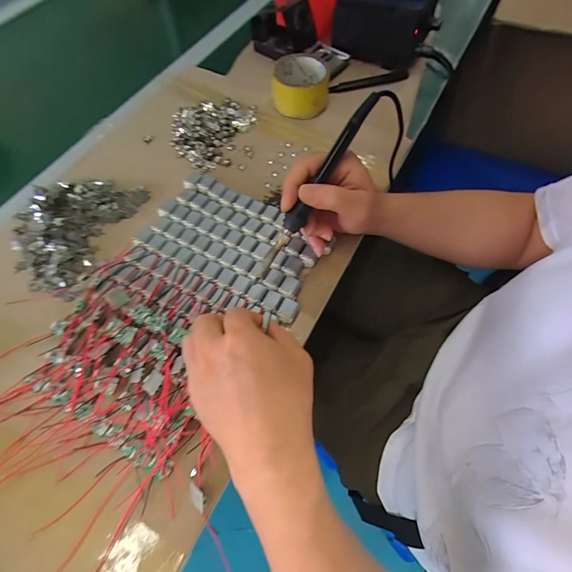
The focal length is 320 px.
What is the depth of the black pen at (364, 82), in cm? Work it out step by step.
Edges: (329, 91), (408, 73)
Physical size parallel to the image plane ~ 13.1 cm
Size in pixels = sqrt((408 - 329)**2 + (91 - 73)**2) = 81 px
Depth = focal length * physical size / size in pixels = 320 * 13.1 / 81 = 51.8 cm
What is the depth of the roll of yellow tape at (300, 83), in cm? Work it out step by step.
Edges: (300, 54), (300, 119)
Physical size parallel to the image plane ~ 9.9 cm
Size in pixels = 119 - 54 = 65 px
Depth = focal length * physical size / size in pixels = 320 * 9.9 / 65 = 48.7 cm
